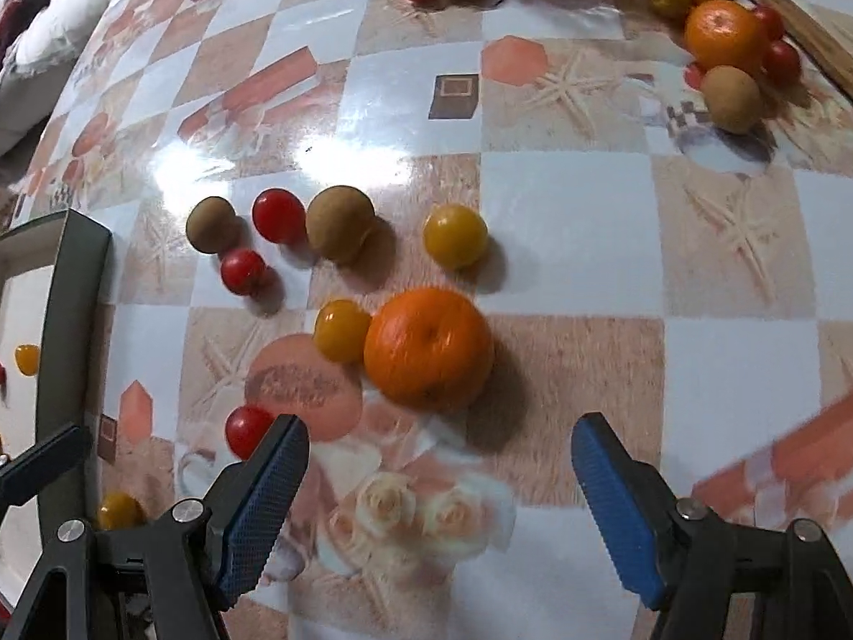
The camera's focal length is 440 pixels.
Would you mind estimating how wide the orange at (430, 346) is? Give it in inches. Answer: Around 1.5 inches.
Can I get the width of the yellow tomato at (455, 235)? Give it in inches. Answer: Around 0.9 inches.
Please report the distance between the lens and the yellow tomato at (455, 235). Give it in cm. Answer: Around 14.0 centimetres.
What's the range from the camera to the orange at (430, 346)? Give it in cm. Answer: Around 12.0 centimetres.
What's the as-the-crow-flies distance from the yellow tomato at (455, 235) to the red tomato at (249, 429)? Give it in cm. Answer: Around 9.9 centimetres.
